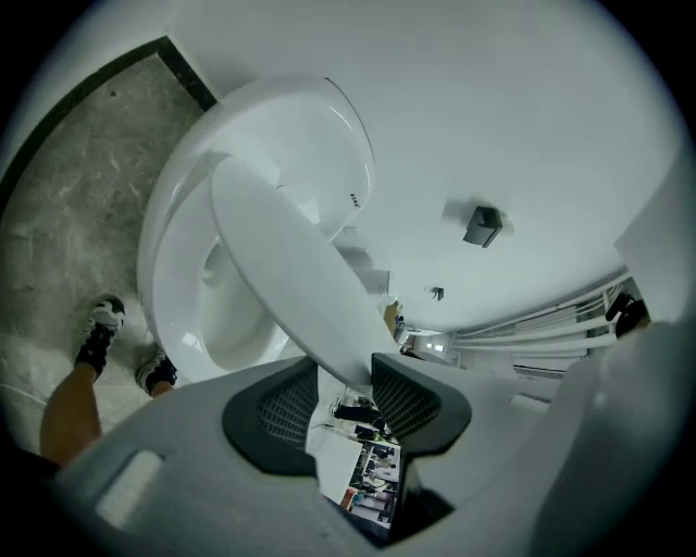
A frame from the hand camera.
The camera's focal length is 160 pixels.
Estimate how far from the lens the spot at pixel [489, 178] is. It's about 0.446 m away.
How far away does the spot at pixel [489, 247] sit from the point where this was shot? Somewhere near 0.790 m.
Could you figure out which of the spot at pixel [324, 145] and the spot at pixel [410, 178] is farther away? Probably the spot at pixel [410, 178].
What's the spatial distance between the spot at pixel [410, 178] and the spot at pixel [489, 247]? The distance is about 0.668 m.
